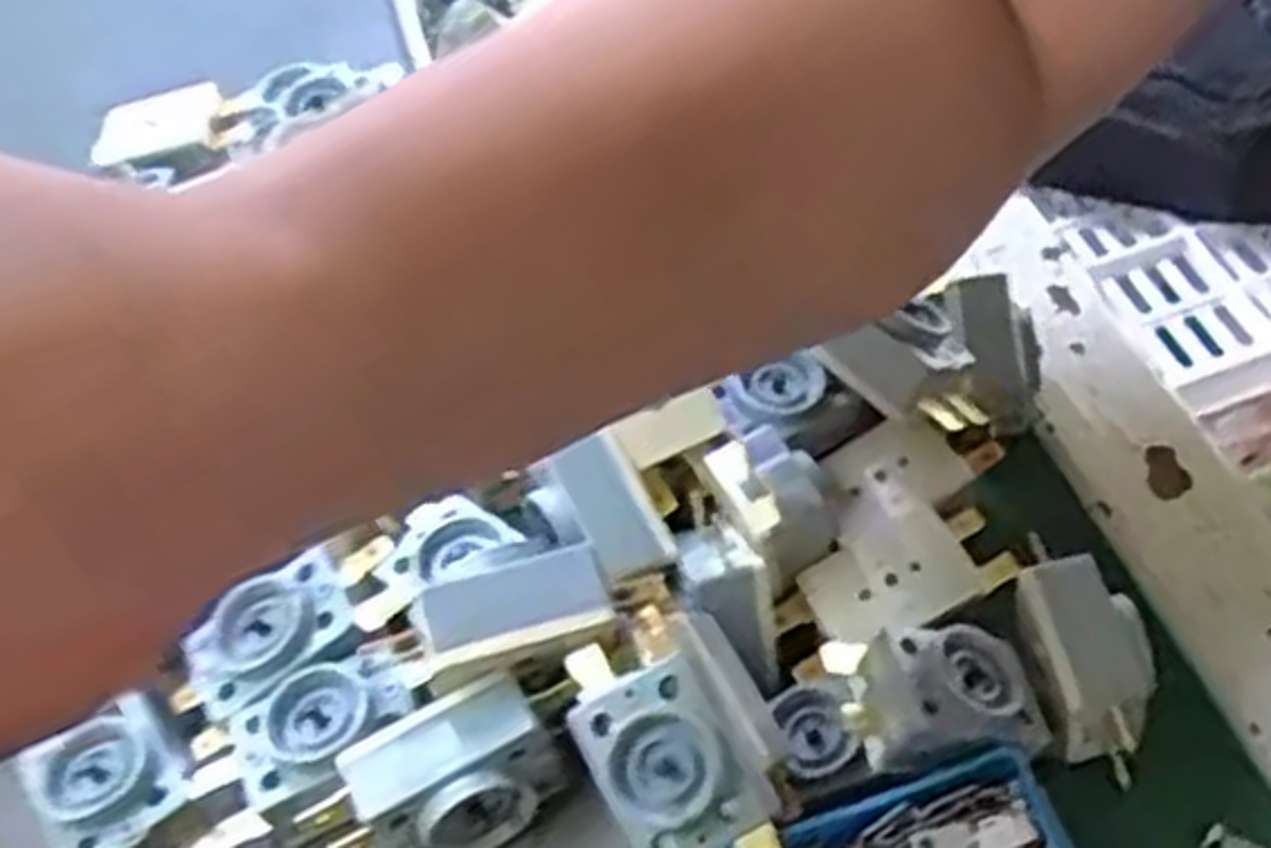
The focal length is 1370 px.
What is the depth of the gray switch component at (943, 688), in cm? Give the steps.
Opposite edges: (860, 731), (1049, 732)
Physical size ~ 4.1 cm
Size in pixels = sqrt((1049 - 860)**2 + (732 - 731)**2) = 189 px
Depth = focal length * physical size / size in pixels = 1370 * 4.1 / 189 = 29.7 cm
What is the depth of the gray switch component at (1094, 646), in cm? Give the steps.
Opposite edges: (1037, 535), (1122, 789)
Physical size ~ 6.0 cm
Size in pixels = sqrt((1122 - 1037)**2 + (789 - 535)**2) = 268 px
Depth = focal length * physical size / size in pixels = 1370 * 6.0 / 268 = 30.7 cm
